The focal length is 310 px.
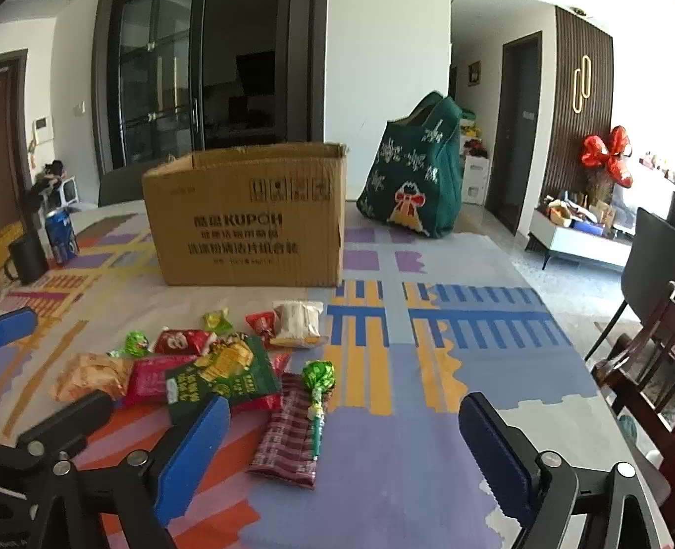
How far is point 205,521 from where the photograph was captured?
0.128 meters

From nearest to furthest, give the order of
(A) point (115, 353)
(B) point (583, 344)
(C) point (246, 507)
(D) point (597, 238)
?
(C) point (246, 507)
(A) point (115, 353)
(B) point (583, 344)
(D) point (597, 238)

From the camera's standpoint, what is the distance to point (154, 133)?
5.062 ft

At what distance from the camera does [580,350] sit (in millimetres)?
1227

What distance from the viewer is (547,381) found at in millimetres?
225

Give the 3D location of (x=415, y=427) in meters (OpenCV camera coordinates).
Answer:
(0.057, 0.111, 0.197)

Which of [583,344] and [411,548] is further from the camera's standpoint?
[583,344]

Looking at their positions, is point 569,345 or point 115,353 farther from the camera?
point 569,345

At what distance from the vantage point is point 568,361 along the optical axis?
244 mm

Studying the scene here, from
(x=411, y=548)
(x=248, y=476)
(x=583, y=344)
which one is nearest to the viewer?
(x=411, y=548)

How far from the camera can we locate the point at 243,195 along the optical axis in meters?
0.298

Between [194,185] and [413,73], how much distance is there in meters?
1.392

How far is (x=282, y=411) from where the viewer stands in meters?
0.202

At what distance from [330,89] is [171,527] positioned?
5.200 feet

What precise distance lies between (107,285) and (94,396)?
375 millimetres

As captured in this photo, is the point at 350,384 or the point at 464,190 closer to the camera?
the point at 350,384

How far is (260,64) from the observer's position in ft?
9.650

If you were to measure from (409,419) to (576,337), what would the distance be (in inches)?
68.13

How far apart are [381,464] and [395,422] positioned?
3.7 centimetres

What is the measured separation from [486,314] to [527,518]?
297 millimetres

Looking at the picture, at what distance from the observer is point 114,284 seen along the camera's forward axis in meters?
0.371

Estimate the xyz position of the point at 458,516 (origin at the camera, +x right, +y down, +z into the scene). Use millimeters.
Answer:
(75, 147, 133)

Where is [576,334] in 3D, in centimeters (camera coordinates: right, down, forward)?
(137.7, 30.7, 134.0)
